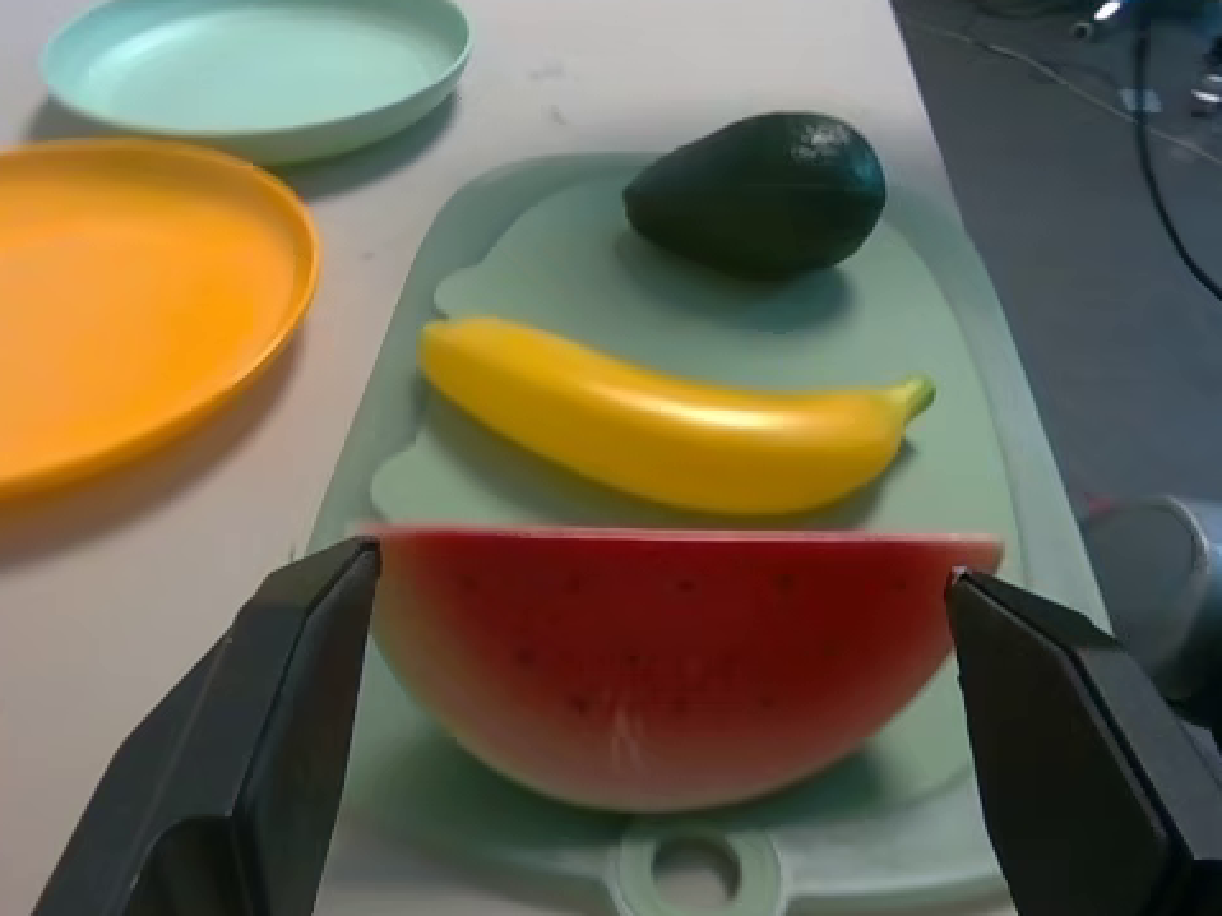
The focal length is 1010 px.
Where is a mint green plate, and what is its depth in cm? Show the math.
Pixel: (258, 62)
Edge pixels: (44, 65), (463, 65)
Apparent size = 463 - 44 = 419 px
Physical size: about 19.3 cm
Distance = focal length * physical size / apparent size = 1010 * 19.3 / 419 = 46.5 cm
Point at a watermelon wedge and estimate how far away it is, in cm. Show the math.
Pixel: (644, 672)
Edge pixels: (391, 665), (929, 675)
Apparent size = sqrt((929 - 391)^2 + (675 - 665)^2) = 538 px
Physical size: about 11.1 cm
Distance = focal length * physical size / apparent size = 1010 * 11.1 / 538 = 20.8 cm
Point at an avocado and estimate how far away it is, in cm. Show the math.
Pixel: (774, 195)
Edge pixels: (642, 232), (878, 167)
Apparent size = sqrt((878 - 642)^2 + (232 - 167)^2) = 245 px
Physical size: about 9.0 cm
Distance = focal length * physical size / apparent size = 1010 * 9.0 / 245 = 37.1 cm
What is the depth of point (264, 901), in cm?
8.5
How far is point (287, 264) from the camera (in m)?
0.374
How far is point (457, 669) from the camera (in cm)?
19.7
